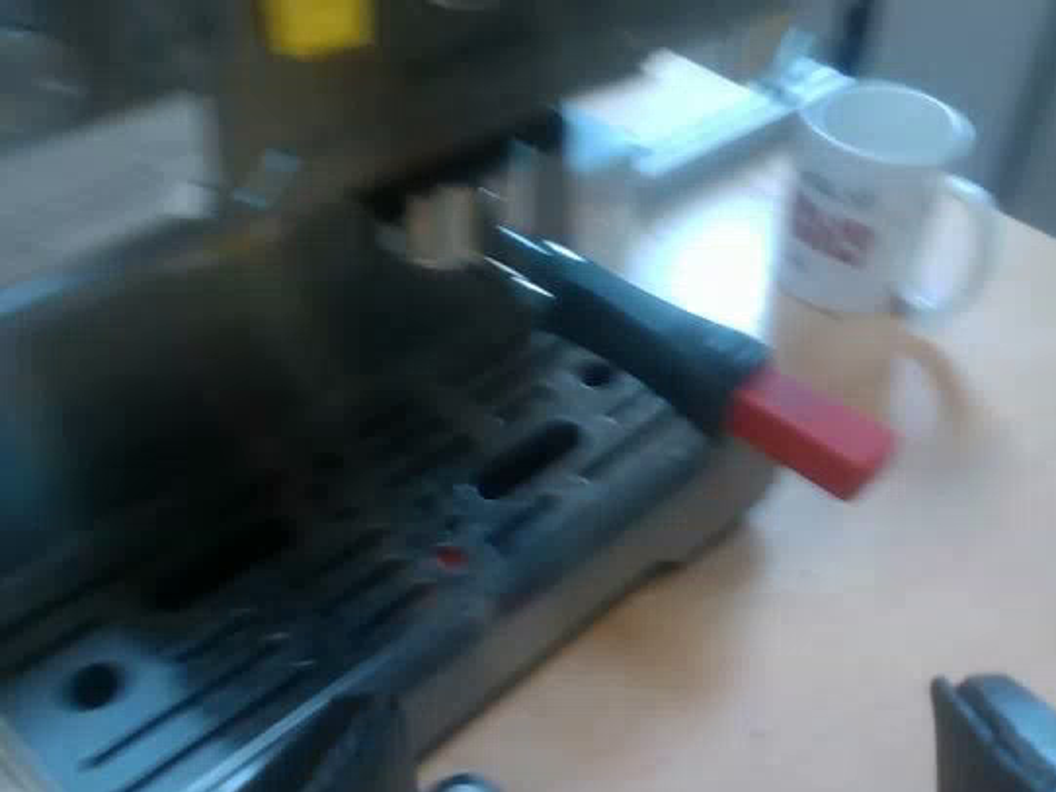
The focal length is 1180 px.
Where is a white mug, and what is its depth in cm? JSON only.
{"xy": [887, 180], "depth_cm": 57.1}
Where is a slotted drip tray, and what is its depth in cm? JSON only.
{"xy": [159, 664], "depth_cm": 37.2}
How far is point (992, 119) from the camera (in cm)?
132.0
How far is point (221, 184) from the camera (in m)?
0.249
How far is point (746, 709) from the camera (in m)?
0.446
